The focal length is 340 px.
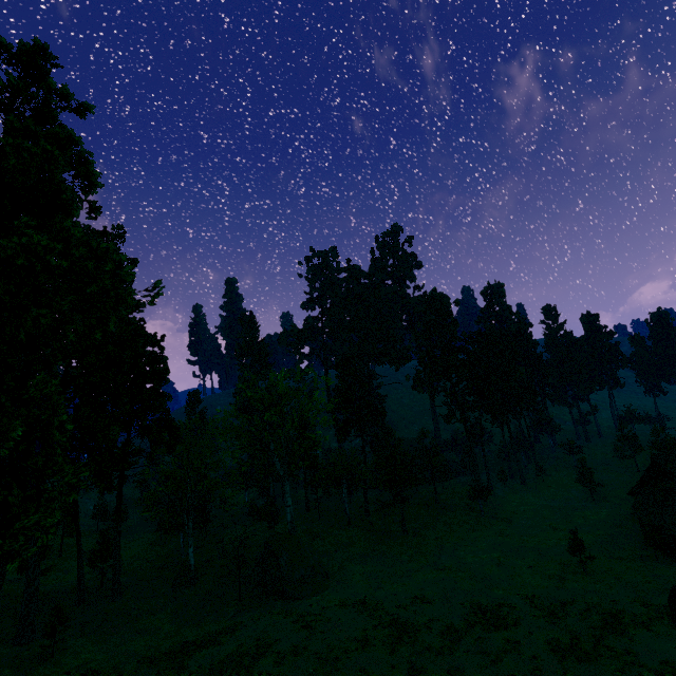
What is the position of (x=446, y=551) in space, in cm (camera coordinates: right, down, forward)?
(1289, 2547, 4025)

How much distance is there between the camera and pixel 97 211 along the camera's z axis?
83.8 ft

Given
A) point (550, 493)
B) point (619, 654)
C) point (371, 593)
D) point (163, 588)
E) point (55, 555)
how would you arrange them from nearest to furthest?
point (619, 654) → point (371, 593) → point (163, 588) → point (55, 555) → point (550, 493)

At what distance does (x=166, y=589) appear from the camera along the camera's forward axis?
120ft

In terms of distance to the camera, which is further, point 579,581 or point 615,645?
point 579,581

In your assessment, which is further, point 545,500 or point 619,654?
point 545,500

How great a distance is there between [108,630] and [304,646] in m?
20.1

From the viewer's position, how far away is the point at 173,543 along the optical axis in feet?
168

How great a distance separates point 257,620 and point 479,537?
28.7 meters

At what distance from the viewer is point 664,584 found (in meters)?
27.7

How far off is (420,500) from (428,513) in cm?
404

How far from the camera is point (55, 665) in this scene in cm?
2577

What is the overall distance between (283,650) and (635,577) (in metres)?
30.2

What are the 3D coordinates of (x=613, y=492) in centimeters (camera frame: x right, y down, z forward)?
(4322, 2431, 5309)

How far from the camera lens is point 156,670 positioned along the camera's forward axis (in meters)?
25.1

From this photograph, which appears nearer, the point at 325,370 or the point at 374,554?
the point at 374,554

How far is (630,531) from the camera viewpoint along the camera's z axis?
38781 millimetres

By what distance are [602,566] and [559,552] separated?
440 cm

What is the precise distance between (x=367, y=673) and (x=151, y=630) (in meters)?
21.6

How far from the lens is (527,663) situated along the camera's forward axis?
69.6 ft

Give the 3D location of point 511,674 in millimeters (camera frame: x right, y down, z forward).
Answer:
(10450, 20233, 20328)

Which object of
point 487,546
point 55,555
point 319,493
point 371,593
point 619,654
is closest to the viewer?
point 619,654

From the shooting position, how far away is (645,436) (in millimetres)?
76500
